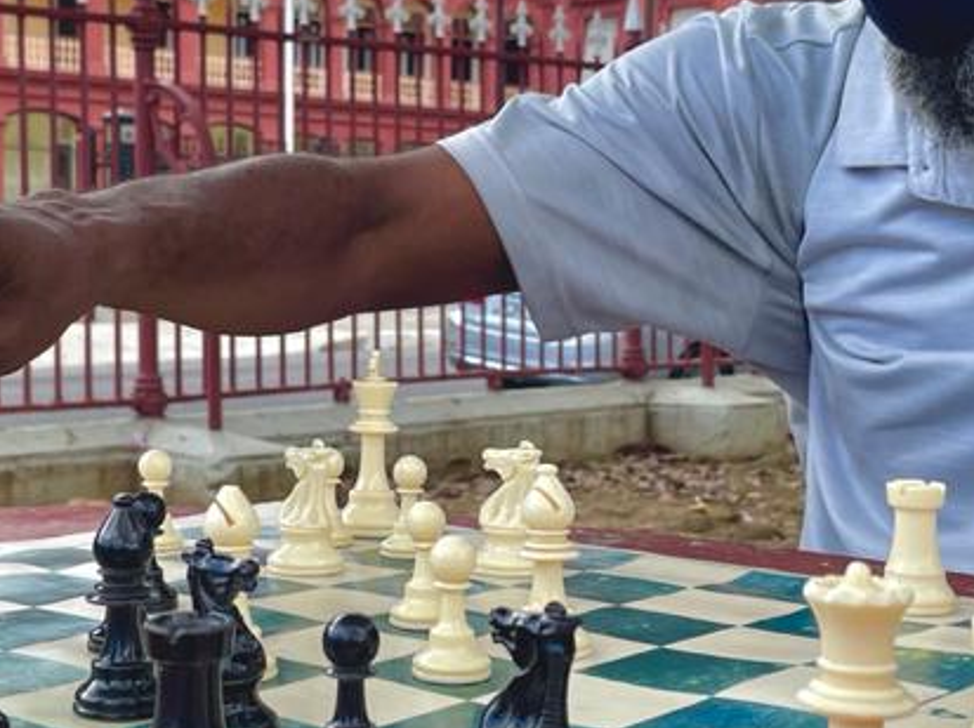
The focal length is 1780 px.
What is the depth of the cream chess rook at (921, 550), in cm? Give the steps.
Endpoints: (908, 478), (924, 621)
Real size ~ 5.6 cm
Apparent size = sqrt((924 - 908)**2 + (621 - 478)**2) = 144 px
Depth = focal length * real size / apparent size = 1780 * 5.6 / 144 = 69.2 cm
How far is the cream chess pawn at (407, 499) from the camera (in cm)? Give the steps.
Endpoints: (415, 454), (395, 559)
Real size ~ 4.8 cm
Apparent size = sqrt((415 - 395)**2 + (559 - 454)**2) = 107 px
Depth = focal length * real size / apparent size = 1780 * 4.8 / 107 = 79.9 cm
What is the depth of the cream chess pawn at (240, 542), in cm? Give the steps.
Endpoints: (239, 486), (262, 678)
Real size ~ 7.9 cm
Apparent size = sqrt((262 - 239)**2 + (678 - 486)**2) = 193 px
Depth = focal length * real size / apparent size = 1780 * 7.9 / 193 = 72.9 cm
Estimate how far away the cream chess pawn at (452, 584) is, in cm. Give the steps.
Endpoints: (452, 533), (451, 685)
Real size ~ 5.0 cm
Apparent size = sqrt((452 - 451)**2 + (685 - 533)**2) = 152 px
Depth = focal length * real size / apparent size = 1780 * 5.0 / 152 = 58.6 cm
